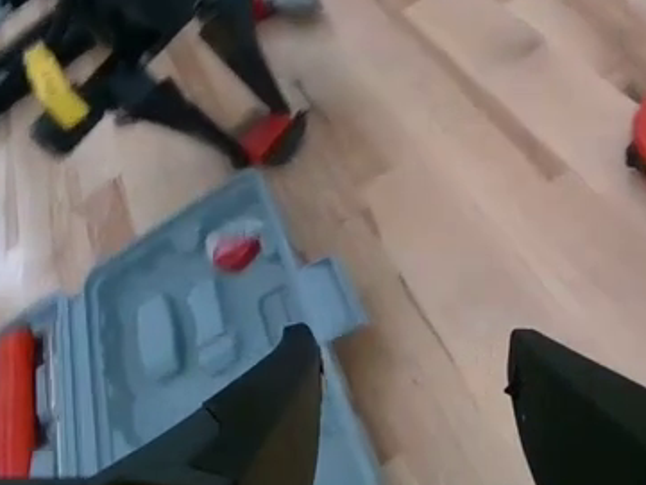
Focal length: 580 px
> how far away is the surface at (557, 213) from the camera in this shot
25.1 centimeters
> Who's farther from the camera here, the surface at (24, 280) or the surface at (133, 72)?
the surface at (24, 280)
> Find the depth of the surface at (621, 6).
29.6 centimeters
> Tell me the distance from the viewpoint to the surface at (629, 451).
6.4 centimeters
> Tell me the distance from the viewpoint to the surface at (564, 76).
28.9 centimeters
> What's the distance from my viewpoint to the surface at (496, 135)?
28.9 centimeters
